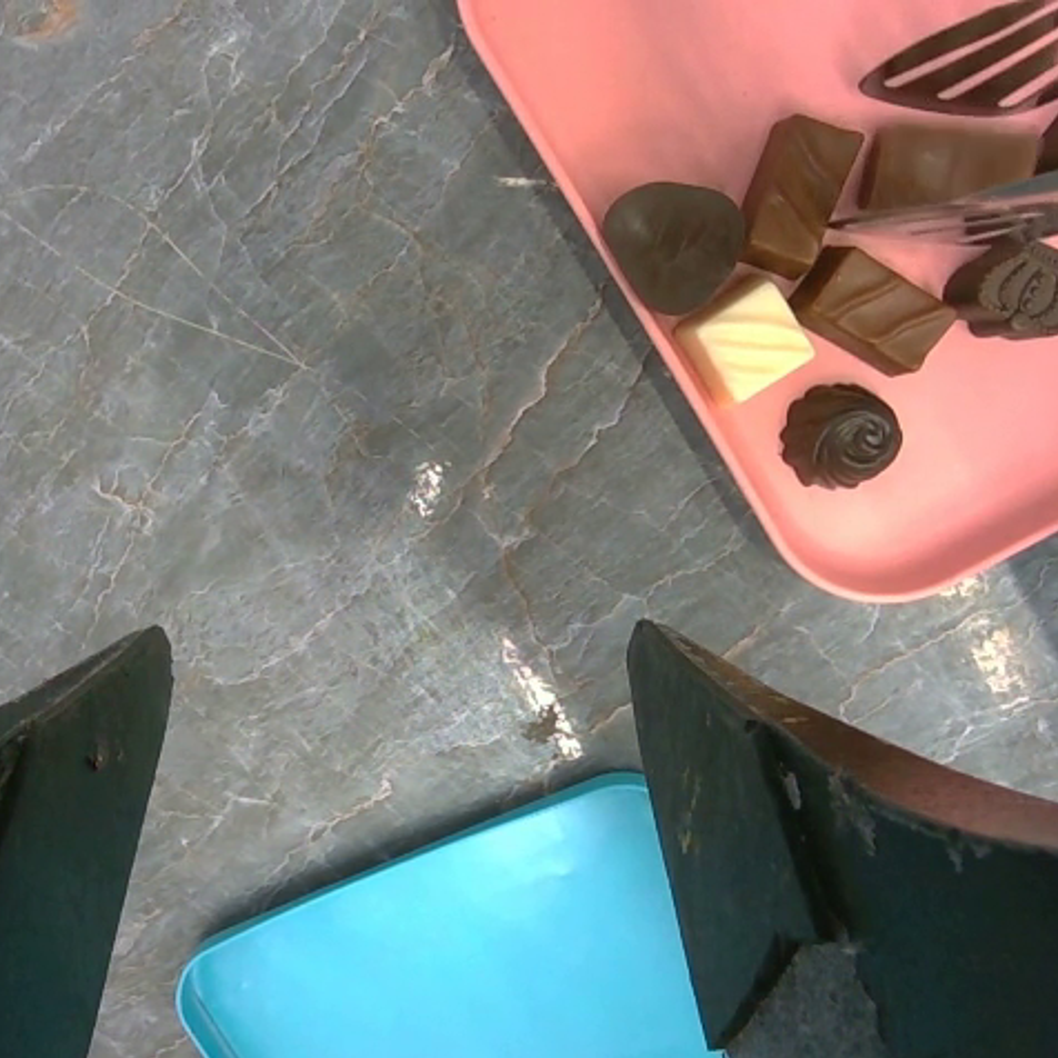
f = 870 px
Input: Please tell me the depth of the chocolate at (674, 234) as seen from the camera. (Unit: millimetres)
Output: 213 millimeters
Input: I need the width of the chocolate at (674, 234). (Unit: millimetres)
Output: 30 millimeters
